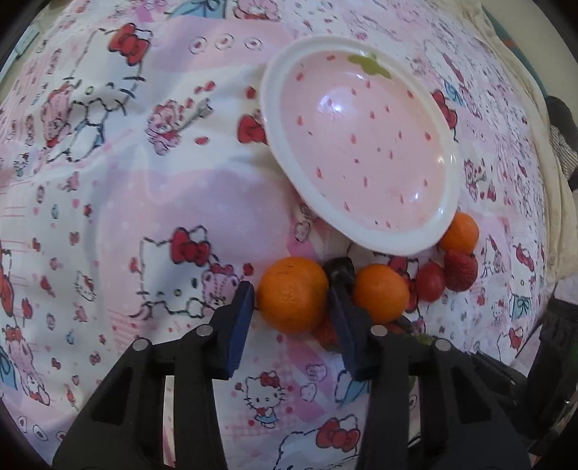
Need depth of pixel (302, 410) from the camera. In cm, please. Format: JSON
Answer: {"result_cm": 10.7}
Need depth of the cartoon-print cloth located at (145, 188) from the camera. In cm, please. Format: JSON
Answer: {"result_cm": 10.1}
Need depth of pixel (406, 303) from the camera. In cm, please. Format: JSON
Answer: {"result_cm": 12.9}
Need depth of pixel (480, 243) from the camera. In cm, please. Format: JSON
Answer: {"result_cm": 19.0}
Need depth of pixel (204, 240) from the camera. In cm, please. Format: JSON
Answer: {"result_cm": 11.3}
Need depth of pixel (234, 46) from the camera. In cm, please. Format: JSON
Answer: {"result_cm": 12.4}
